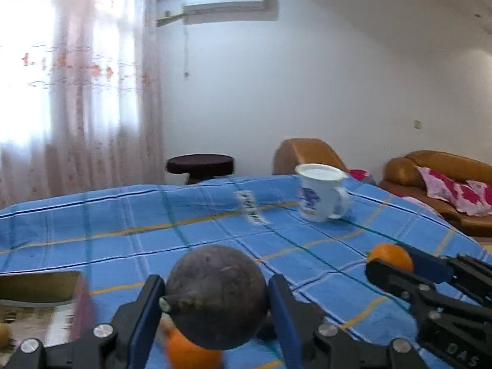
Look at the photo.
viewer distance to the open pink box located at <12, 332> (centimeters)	19.6
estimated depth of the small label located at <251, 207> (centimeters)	51.2
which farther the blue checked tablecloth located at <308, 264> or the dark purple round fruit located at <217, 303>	blue checked tablecloth
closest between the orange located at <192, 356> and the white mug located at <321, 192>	orange
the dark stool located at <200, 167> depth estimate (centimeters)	211.7
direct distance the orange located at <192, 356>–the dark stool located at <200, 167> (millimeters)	2009
